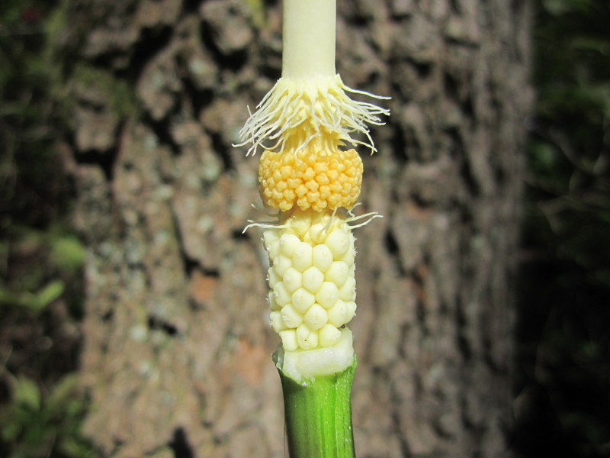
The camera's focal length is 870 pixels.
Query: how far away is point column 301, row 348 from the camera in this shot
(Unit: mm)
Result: I'd estimate 127 millimeters.
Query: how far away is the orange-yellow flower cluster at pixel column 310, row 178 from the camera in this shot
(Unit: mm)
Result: I'd estimate 123 millimeters.
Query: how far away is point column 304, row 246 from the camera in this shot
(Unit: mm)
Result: I'd estimate 124 millimeters.
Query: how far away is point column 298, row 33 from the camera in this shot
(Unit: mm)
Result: I'd estimate 115 millimeters.
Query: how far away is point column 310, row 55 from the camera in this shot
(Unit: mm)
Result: I'd estimate 118 millimeters.
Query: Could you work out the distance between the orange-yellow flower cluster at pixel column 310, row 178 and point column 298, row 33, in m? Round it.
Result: I'd say 0.02 meters.
